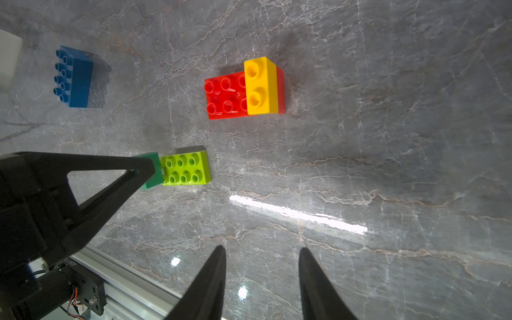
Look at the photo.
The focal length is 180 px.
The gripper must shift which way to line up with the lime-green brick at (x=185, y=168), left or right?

left

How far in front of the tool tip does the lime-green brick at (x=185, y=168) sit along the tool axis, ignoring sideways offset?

99 mm

